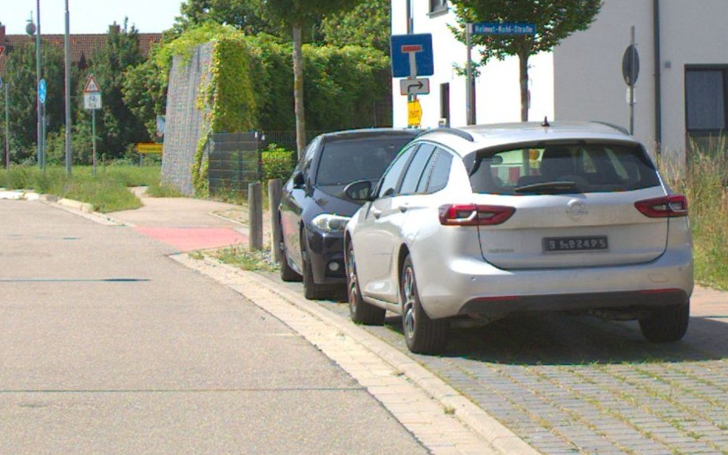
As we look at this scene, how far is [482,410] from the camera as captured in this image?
14440 millimetres

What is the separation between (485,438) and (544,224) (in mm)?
3328

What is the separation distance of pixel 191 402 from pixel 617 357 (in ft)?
10.7

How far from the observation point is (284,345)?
19.0 m

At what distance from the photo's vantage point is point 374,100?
79.6 m

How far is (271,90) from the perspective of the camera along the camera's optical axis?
62574mm

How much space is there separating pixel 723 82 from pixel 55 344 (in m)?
30.1

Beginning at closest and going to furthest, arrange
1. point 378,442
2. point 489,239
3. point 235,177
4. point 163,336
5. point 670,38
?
point 378,442, point 489,239, point 163,336, point 670,38, point 235,177

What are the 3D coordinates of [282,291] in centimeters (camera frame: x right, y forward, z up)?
(-77, 2532, -60)

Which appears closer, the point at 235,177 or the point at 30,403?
the point at 30,403

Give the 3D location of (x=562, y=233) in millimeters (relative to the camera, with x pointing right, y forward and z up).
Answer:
(1237, 16707, -34)

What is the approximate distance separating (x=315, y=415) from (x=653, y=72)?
33.4 m

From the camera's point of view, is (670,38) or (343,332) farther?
(670,38)

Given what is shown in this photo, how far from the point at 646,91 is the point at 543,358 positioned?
3041 centimetres

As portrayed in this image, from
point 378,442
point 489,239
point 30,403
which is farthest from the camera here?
point 489,239

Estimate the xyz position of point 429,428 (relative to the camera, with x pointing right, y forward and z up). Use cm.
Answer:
(34, 1389, -103)

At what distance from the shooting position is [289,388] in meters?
15.9

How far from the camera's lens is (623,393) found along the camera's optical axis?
49.3 ft

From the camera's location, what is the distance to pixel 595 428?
1340 cm

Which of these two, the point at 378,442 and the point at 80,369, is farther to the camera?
the point at 80,369

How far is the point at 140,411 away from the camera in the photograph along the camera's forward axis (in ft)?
47.9

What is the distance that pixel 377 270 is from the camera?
2031cm

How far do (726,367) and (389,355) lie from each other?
284 centimetres
